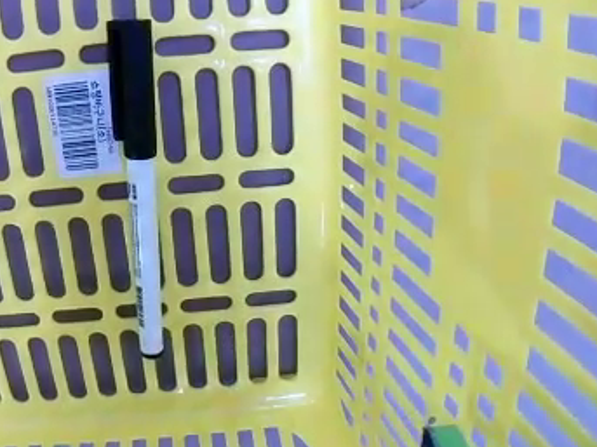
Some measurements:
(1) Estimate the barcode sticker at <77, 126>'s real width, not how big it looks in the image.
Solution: Approximately 0.9 in.
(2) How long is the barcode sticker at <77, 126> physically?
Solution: Approximately 1.6 in.
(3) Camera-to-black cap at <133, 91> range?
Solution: Approximately 8.4 in.
